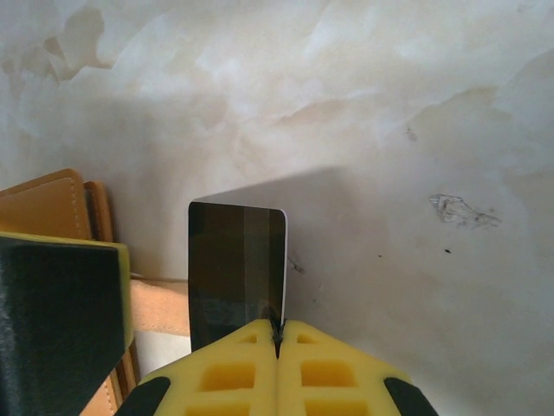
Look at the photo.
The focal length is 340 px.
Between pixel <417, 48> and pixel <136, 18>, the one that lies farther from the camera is pixel <136, 18>.
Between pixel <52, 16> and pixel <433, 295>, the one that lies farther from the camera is pixel <52, 16>.
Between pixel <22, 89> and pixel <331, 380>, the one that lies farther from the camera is pixel <22, 89>.
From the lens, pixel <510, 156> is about 81 millimetres away.
